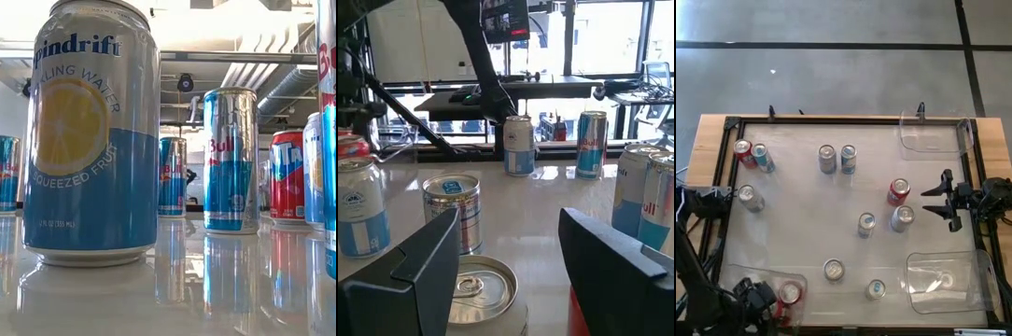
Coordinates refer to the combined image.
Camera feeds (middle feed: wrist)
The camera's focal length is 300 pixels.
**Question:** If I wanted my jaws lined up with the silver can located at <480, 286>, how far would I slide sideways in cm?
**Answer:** Left 1.3 centimetres.

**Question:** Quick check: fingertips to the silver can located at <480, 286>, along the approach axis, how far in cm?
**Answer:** 3.5 centimetres.

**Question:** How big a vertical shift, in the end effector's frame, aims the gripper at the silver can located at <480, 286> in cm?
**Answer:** Down 6.1 centimetres.

